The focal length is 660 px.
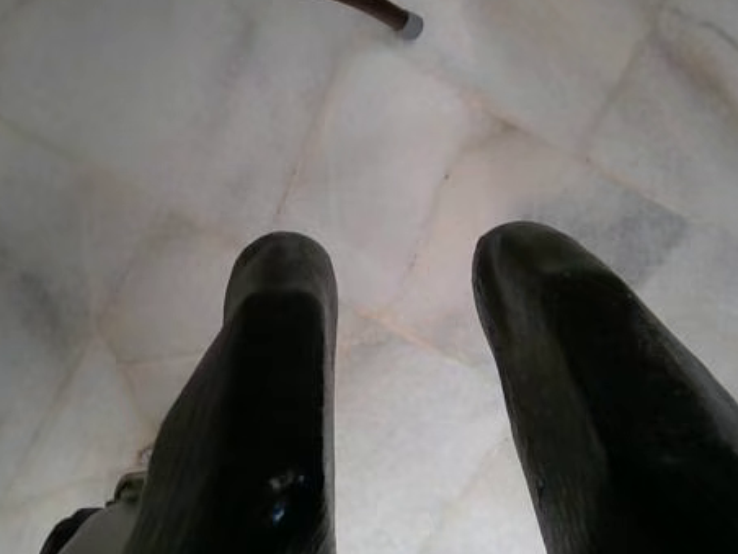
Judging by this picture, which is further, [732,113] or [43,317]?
[732,113]

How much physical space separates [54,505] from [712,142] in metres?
0.787

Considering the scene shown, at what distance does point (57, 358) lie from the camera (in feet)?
2.112

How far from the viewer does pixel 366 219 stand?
68.5 centimetres

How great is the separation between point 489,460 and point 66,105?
56.7 centimetres

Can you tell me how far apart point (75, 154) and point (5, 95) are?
0.317 feet

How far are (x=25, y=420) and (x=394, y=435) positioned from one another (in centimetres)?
36.8

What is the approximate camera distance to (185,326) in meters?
0.659

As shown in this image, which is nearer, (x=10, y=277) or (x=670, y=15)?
(x=10, y=277)

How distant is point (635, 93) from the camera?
2.391ft

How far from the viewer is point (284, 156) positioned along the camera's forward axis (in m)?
0.676

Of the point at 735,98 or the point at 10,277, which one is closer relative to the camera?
the point at 10,277

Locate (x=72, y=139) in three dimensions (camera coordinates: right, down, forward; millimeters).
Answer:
(-305, -140, 651)

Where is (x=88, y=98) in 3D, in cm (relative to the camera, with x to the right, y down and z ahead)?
(-29.0, -18.4, 65.4)

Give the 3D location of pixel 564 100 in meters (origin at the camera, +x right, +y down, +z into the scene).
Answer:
(0.211, -0.191, 0.718)

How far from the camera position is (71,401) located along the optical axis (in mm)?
645

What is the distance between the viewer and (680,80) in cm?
73.6

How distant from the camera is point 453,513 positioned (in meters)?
0.686

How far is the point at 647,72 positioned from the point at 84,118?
60.9 centimetres

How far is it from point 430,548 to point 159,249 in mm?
406

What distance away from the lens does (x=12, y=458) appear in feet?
2.090
